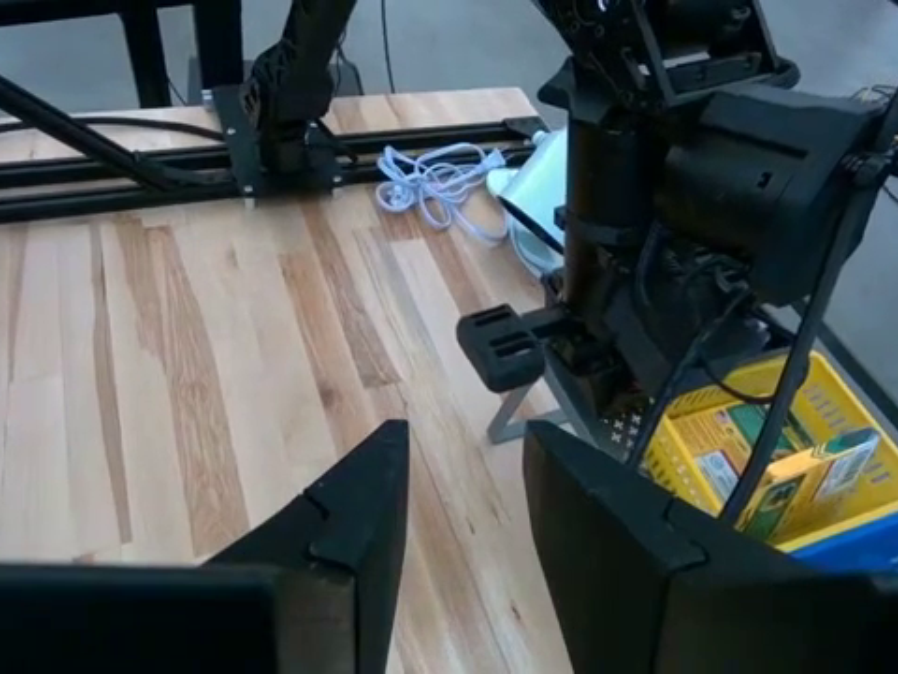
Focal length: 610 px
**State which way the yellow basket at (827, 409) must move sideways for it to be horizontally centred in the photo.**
left

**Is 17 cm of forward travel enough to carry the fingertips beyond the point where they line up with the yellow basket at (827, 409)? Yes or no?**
no

